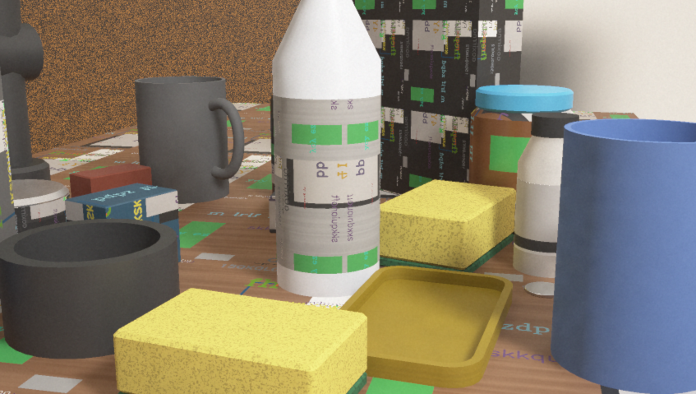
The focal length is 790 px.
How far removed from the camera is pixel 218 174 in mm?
714

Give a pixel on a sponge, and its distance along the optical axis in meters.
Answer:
(446,225), 0.508 meters

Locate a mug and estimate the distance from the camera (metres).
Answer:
(188, 135), 0.701 metres

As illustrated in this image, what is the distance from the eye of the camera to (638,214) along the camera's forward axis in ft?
1.121

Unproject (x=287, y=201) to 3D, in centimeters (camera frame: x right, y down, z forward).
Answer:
(-3.7, 0.3, 47.6)

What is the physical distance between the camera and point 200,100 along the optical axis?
700 millimetres

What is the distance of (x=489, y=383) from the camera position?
0.368 metres

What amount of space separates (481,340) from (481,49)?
32.5cm

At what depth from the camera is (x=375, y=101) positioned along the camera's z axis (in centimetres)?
47.0

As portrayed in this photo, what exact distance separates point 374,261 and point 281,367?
0.619 feet

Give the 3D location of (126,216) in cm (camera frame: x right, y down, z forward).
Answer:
(-14.1, 1.3, 50.1)

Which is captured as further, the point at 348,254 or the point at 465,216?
the point at 465,216

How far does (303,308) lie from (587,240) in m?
0.134

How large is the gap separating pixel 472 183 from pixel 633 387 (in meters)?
0.265

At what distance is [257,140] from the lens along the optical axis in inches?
42.11

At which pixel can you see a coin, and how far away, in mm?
(540, 289), 486 mm

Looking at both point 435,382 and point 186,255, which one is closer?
point 435,382

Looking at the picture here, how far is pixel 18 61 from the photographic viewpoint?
688mm

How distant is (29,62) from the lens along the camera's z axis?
0.696 metres

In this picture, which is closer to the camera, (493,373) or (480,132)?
(493,373)
